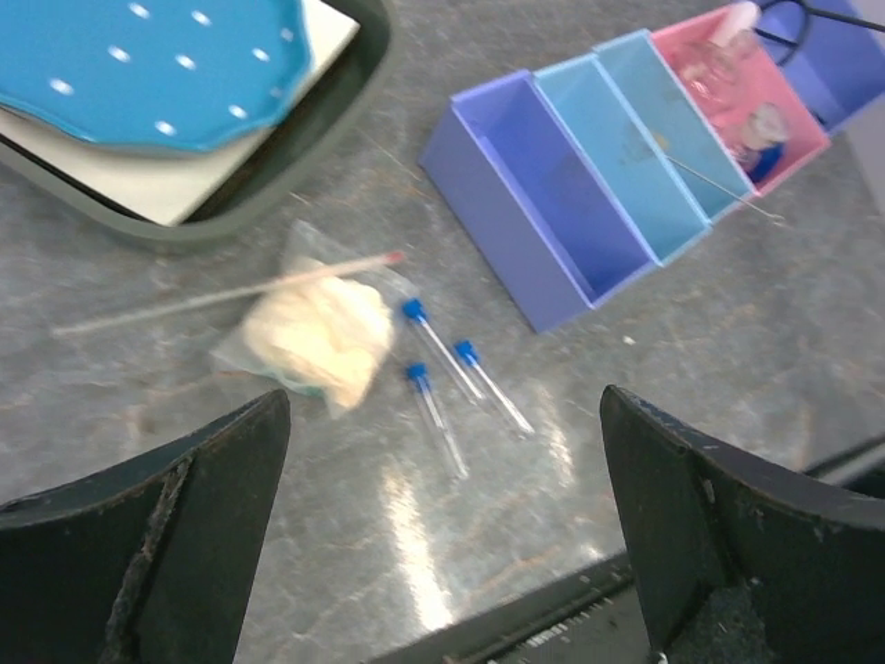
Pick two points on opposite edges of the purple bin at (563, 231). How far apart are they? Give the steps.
Physical size: about 9.9 cm
Opposite edges: (472, 237), (587, 159)
Size in the image = sqrt((587 - 472)^2 + (237 - 159)^2) = 139 px
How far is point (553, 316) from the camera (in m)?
0.386
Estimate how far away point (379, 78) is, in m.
0.351
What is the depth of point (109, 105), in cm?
28.8
